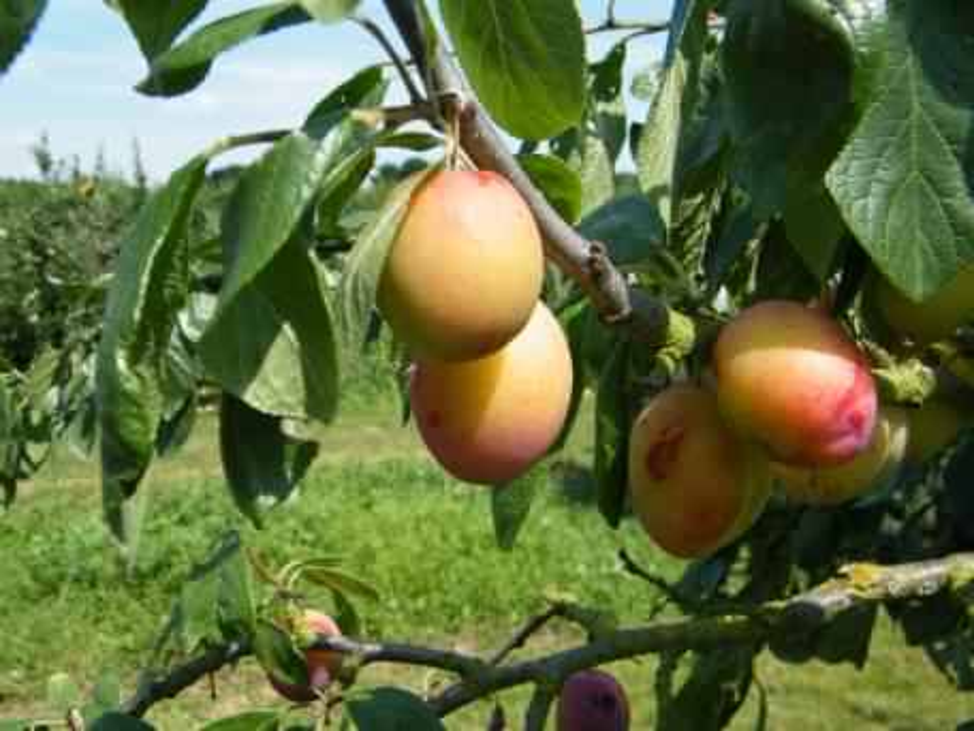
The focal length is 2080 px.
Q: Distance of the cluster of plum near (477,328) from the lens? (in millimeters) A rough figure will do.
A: 527
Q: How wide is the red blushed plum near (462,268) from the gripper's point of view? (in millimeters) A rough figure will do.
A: 39
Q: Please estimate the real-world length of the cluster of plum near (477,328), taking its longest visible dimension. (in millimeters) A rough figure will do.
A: 80
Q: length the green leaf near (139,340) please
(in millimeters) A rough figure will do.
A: 93
